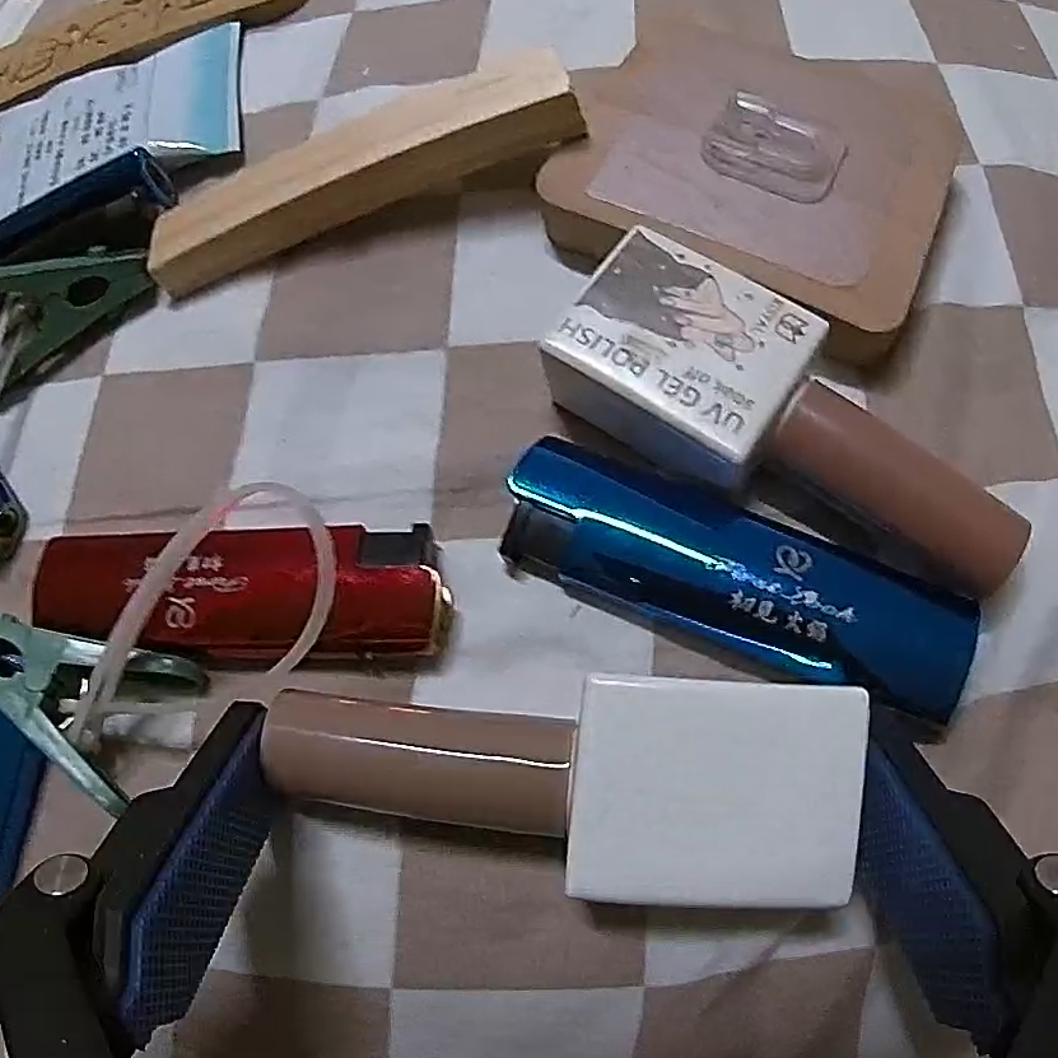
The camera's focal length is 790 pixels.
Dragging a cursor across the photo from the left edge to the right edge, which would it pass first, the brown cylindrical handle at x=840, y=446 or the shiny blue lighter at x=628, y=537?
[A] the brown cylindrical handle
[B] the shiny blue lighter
B
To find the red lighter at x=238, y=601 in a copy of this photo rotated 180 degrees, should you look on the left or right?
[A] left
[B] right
B
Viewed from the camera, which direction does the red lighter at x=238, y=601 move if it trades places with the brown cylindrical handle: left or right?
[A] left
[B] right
B
